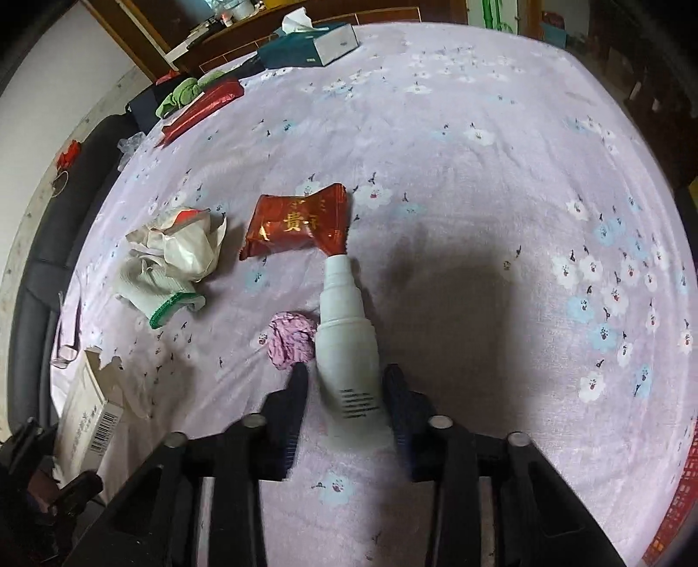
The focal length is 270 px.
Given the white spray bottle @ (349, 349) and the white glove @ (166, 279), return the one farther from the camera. the white glove
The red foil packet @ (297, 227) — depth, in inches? 5.6 inches
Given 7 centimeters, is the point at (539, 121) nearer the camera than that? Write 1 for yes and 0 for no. 0
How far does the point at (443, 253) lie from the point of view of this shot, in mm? 144 millimeters
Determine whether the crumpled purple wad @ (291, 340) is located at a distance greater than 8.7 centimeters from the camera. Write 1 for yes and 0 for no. 1
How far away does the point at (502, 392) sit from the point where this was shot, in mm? 112 millimeters
